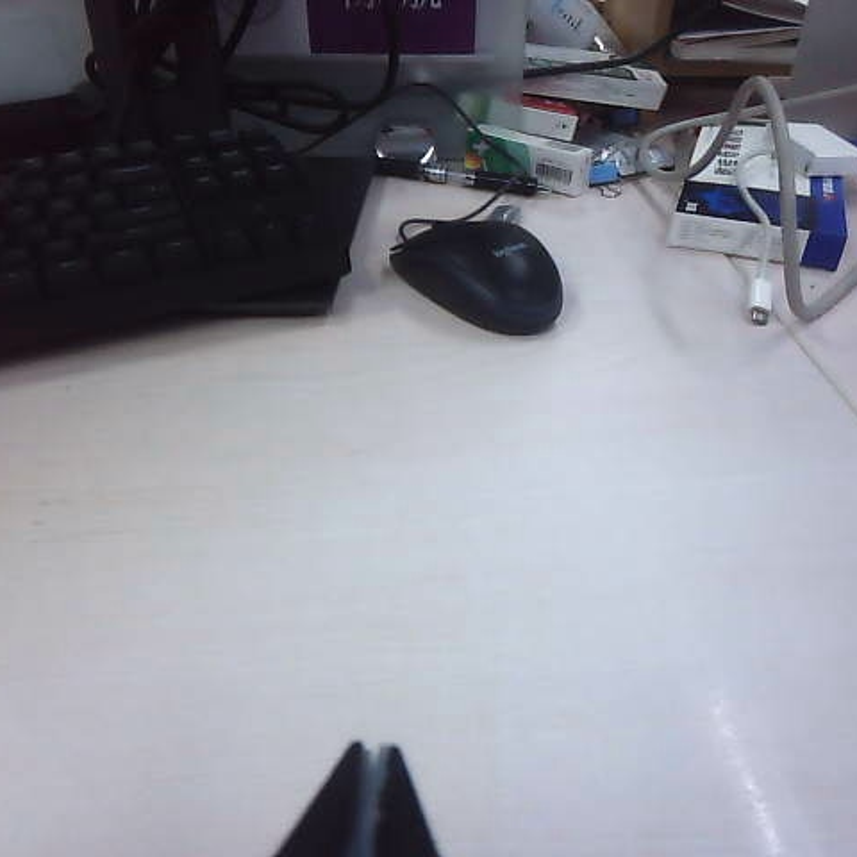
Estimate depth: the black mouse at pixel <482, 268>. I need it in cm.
41 centimeters
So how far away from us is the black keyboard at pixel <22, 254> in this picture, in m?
0.38 meters
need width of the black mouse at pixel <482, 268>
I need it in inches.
3 inches
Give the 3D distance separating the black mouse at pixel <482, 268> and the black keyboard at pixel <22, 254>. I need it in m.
0.22 meters
